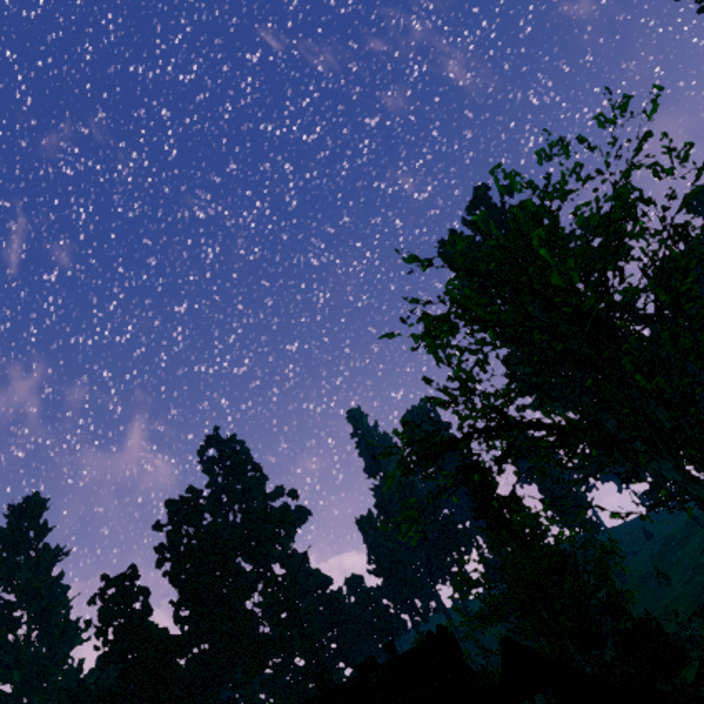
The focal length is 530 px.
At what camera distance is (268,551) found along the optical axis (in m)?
74.3

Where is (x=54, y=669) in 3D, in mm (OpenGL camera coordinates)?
(-44587, -47097, -82035)

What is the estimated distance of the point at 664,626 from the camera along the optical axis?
217ft

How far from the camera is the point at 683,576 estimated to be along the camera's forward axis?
83.1 m

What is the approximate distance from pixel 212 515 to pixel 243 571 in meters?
9.68

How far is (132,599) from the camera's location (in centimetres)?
6703

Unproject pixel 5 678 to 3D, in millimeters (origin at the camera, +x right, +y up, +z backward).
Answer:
(-51494, -48073, -81513)

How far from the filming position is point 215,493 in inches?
3158

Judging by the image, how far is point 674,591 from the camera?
82.0 metres

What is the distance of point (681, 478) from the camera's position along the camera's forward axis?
12.6 metres

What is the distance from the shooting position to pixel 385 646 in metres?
14.4

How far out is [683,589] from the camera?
7959cm

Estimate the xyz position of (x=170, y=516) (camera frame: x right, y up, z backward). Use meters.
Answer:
(-24.64, -22.02, -73.13)

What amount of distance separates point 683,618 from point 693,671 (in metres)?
9.08
